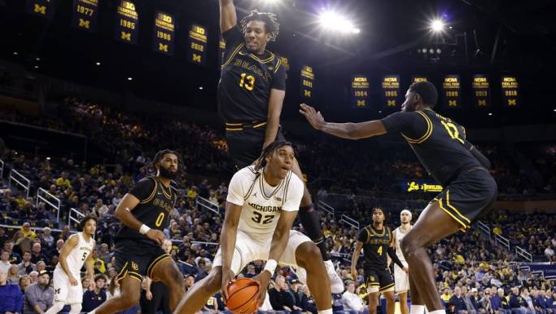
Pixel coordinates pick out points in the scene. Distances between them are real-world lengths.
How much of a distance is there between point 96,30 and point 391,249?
52.9 ft

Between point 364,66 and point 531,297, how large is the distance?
18.6 metres

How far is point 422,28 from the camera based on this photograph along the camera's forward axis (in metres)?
26.3

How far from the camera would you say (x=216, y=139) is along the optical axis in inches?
1219

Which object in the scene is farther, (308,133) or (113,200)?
(308,133)

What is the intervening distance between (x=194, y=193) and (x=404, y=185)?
16527mm

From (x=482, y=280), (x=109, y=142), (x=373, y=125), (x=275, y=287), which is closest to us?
(x=373, y=125)

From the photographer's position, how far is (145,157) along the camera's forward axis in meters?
24.0

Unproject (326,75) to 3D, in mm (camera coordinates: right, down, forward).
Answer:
(2912, -4853, 33399)

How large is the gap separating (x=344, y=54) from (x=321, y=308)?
1064 inches

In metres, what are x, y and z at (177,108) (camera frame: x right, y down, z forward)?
(-5.78, -2.78, 32.42)

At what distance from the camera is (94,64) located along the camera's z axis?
26.0m

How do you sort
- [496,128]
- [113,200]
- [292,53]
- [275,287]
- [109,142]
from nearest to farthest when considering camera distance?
[275,287] → [113,200] → [109,142] → [292,53] → [496,128]

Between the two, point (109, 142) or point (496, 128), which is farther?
point (496, 128)

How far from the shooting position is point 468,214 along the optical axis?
469 cm

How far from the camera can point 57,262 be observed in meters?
11.1

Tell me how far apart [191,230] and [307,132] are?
20.4m

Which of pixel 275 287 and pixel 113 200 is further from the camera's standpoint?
pixel 113 200

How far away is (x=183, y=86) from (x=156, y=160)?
2346 cm

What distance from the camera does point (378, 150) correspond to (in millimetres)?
36278

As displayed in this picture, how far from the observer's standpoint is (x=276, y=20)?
5337 millimetres

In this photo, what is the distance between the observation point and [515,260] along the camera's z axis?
26156mm

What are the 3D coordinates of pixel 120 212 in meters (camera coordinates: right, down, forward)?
(-1.68, 0.59, 5.98)
